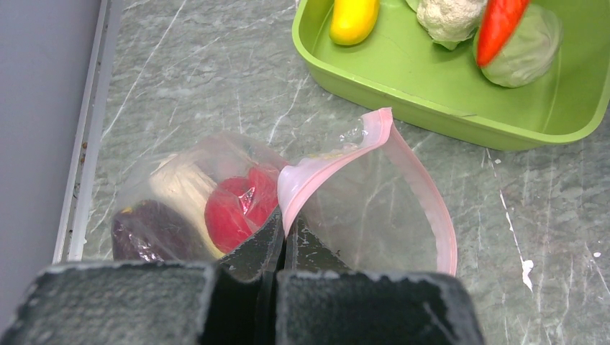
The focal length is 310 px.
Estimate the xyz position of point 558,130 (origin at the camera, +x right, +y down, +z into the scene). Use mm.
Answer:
(296, -51, 357)

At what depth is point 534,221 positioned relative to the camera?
36.0 centimetres

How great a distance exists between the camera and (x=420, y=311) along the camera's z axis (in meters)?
0.031

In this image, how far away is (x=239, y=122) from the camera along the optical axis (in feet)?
1.365

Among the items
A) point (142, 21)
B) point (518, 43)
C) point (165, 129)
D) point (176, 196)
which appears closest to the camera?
point (176, 196)

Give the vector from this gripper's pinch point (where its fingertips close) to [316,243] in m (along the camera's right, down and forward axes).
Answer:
(0.010, 0.004, -0.054)

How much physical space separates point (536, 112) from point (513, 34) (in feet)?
0.377

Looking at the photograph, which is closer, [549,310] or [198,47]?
[549,310]

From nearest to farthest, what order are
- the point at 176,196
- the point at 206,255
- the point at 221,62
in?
the point at 206,255
the point at 176,196
the point at 221,62

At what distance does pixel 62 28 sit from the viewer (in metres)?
0.453

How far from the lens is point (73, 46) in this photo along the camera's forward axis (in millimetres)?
468

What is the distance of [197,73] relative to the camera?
44.5 centimetres

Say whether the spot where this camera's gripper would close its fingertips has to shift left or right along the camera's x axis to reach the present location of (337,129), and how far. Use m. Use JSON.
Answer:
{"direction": "right", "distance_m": 0.049}

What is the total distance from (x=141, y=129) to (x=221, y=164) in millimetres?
142

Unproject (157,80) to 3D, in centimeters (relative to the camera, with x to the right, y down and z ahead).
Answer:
(-21.1, -13.6, 44.4)

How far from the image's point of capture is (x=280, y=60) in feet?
1.473

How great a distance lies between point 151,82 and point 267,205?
297 millimetres

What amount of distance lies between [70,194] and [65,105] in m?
0.133

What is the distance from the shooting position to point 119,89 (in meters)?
0.440

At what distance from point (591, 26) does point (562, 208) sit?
9.06 inches

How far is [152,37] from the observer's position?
18.55 inches

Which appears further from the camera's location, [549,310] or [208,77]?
[208,77]

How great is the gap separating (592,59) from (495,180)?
177 mm

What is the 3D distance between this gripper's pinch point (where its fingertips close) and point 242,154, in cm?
24.6

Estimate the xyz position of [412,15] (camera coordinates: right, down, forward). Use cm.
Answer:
(16.3, -24.0, 46.4)

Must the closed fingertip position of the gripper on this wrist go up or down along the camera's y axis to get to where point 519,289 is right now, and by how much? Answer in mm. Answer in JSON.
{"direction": "down", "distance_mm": 108}

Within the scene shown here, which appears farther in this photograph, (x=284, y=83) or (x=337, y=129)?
(x=284, y=83)
